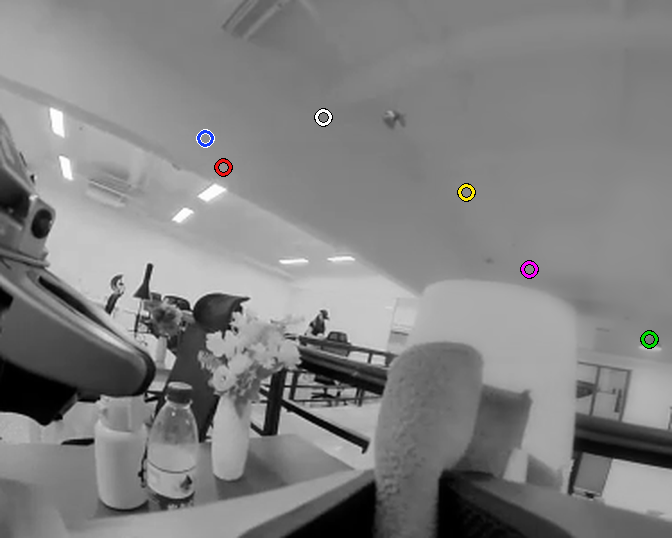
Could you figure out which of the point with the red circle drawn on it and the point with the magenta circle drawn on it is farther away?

The farther one is the point with the magenta circle drawn on it.

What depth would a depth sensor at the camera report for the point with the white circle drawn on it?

Approximately 2.81 m.

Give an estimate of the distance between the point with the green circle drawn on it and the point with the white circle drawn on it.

Around 6.58 m, point to point.

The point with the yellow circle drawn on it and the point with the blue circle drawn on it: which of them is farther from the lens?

The point with the yellow circle drawn on it is further.

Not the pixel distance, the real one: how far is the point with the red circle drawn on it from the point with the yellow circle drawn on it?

Roughly 2.84 m.

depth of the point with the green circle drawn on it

Around 2.85 m.

